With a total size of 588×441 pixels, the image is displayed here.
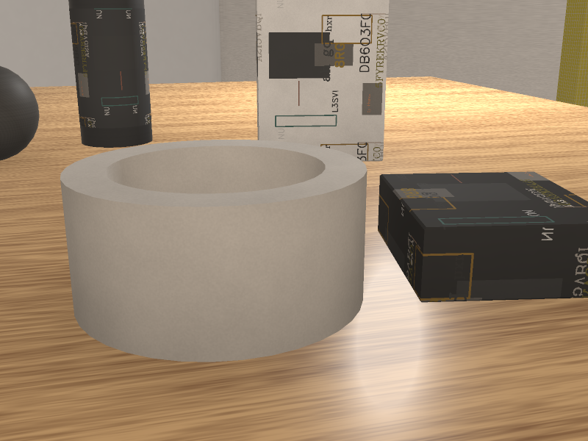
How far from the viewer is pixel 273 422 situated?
173 millimetres

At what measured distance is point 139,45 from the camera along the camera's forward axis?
20.41 inches

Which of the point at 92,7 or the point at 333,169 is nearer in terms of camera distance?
the point at 333,169

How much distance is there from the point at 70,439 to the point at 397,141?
0.423 meters

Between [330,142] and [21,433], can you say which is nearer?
[21,433]

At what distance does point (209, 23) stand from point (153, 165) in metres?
3.826

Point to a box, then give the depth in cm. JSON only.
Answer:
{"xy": [485, 235], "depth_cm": 23.8}

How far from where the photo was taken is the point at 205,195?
201 mm

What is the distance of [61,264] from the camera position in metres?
0.282

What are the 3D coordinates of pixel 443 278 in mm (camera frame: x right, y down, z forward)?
(53, 20, 242)

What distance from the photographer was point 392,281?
0.264m

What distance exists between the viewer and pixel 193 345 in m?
0.202

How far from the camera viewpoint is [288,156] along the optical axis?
0.267 meters

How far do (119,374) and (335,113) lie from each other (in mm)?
302

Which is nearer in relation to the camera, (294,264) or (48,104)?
(294,264)

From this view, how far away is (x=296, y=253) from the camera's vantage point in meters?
0.201

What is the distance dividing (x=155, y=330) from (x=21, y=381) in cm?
3.9

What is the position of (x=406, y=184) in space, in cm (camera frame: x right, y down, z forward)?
(4.9, -1.6, 29.6)
